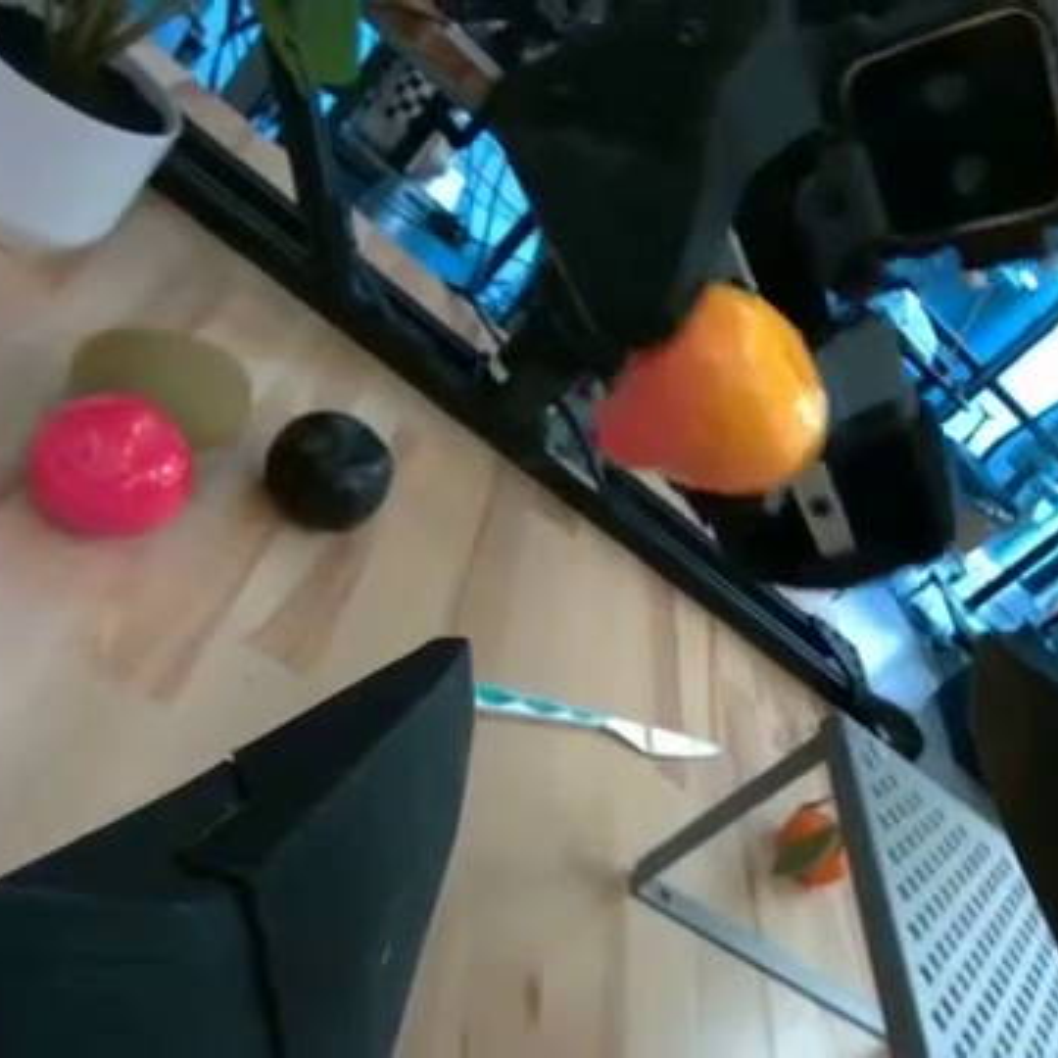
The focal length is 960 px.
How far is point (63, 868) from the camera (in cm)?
6.1
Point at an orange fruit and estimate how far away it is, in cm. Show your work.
Location: (709, 412)
Opposite edges: (660, 472), (799, 333)
Span in the image = sqrt((799 - 660)^2 + (472 - 333)^2) = 197 px
True span: about 2.8 cm
Distance from the camera = focal length * true span / span in the image = 960 * 2.8 / 197 = 13.6 cm
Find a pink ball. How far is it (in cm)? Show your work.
Location: (110, 456)
Opposite edges: (111, 395), (111, 536)
Span in the image = 536 - 395 = 141 px
True span: about 5.3 cm
Distance from the camera = focal length * true span / span in the image = 960 * 5.3 / 141 = 36.1 cm
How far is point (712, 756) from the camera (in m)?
0.590
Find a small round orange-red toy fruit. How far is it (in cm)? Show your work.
Location: (809, 841)
Opposite edges: (811, 803), (811, 886)
Span in the image = 886 - 803 = 83 px
True span: about 4.6 cm
Distance from the camera = focal length * true span / span in the image = 960 * 4.6 / 83 = 53.2 cm
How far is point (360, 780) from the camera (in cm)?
7.4
